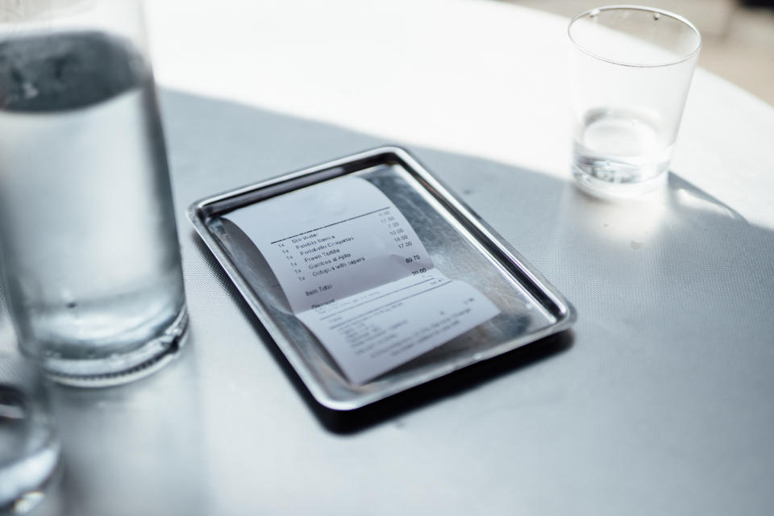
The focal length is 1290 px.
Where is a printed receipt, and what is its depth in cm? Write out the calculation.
Location: (359, 276)
Edges: (258, 203), (444, 341)
Size in pixels = √((444 − 258)² + (341 − 203)²) = 232 px
Real size ≈ 11.8 cm
Distance = focal length × real size / size in pixels = 1290 × 11.8 / 232 = 65.6 cm
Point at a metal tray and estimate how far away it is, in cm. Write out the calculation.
Location: (439, 240)
Edges: (204, 240), (572, 308)
Size in pixels = √((572 − 204)² + (308 − 240)²) = 374 px
Real size ≈ 19.4 cm
Distance = focal length × real size / size in pixels = 1290 × 19.4 / 374 = 66.9 cm
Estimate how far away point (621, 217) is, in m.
0.726
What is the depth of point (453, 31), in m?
0.895
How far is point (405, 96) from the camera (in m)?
0.826
